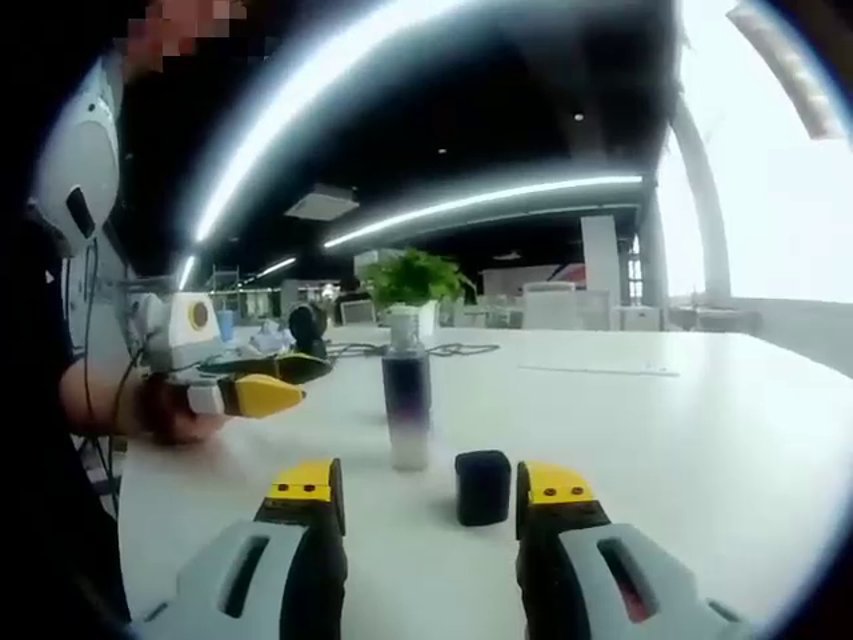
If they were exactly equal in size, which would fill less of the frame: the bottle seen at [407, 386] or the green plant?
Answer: the green plant
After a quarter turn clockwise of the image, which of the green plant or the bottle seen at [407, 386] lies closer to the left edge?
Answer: the bottle
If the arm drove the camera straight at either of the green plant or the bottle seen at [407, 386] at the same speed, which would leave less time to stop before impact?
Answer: the bottle
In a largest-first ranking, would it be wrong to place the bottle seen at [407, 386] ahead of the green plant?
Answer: yes
